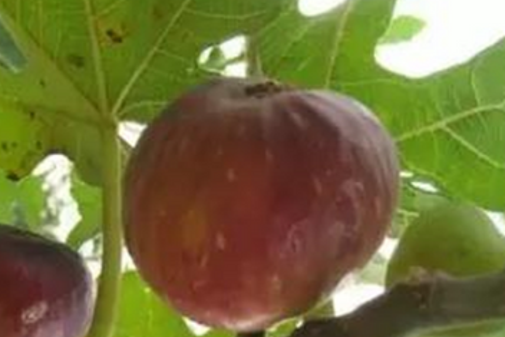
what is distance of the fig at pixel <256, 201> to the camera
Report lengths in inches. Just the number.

18.9

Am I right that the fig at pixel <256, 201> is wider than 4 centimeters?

Yep.

